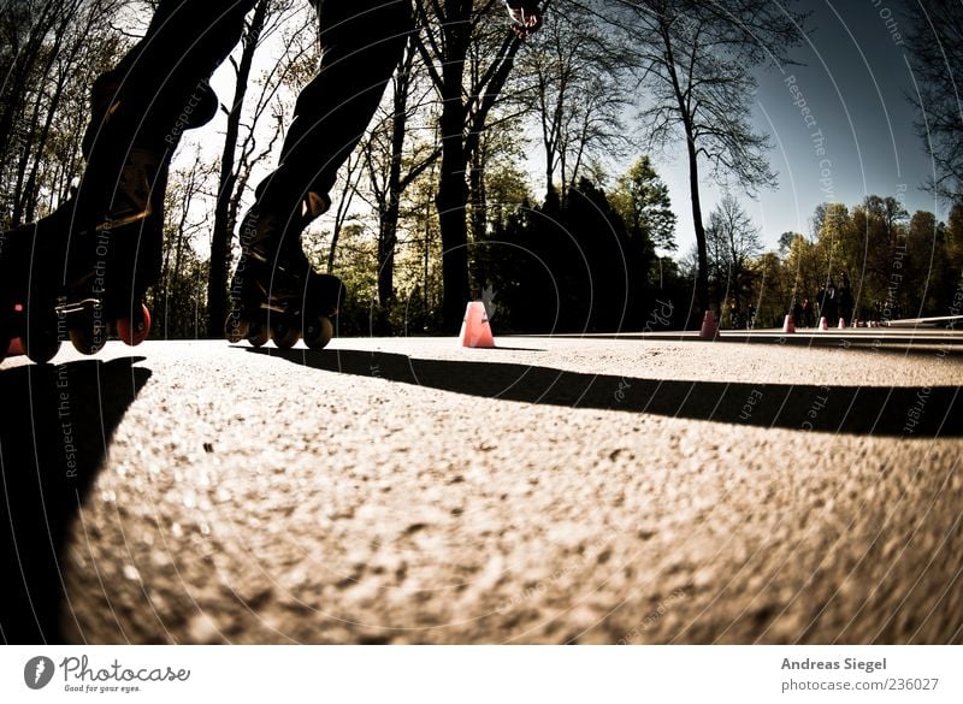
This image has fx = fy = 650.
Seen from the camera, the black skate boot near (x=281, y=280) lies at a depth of 5.1 ft.
